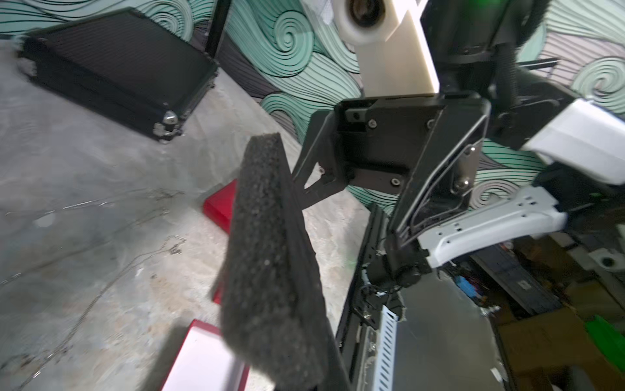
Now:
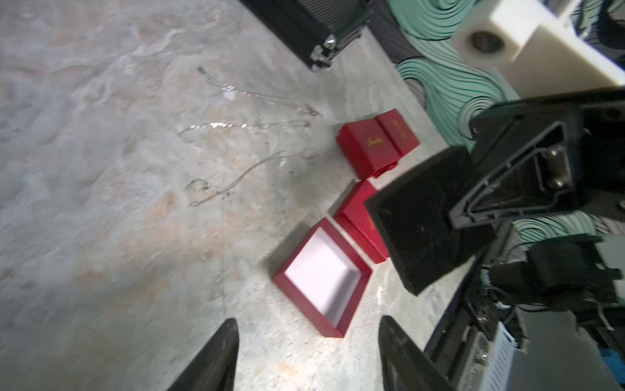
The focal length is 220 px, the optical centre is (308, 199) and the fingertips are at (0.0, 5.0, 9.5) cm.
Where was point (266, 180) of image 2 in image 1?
[120, 304]
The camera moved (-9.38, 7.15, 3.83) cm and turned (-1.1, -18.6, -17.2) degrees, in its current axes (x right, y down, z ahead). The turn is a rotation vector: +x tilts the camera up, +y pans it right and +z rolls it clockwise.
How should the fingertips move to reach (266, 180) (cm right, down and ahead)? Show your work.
Same point in image 1: (120, 304)
Lens distortion: small
Corrected for the turn = (120, 304) rotated by (1.1, 18.6, 17.2) degrees = (203, 240)
Shift in x = 203 - 266 = -63 px
Pixels from centre = 203 - 308 = -105 px
Depth = (focal length * move right - pixels from centre * move ahead) / shift = (220 * (-9.38) - (-105) * 3.83) / (-63) = (-2063.6 - (-402.15)) / (-63) = -1661.45 / (-63) = 26.4 cm
Right of the camera ~ -5.0 cm
Down from the camera ~ -2.1 cm
From the fingertips = (right, down, depth) - fingertips = (-5.0, -2.1, 26.4) - (0.0, 5.0, 9.5) = (-5.0, -7.1, 16.9) cm
Would closing now pinch that exact spot? no
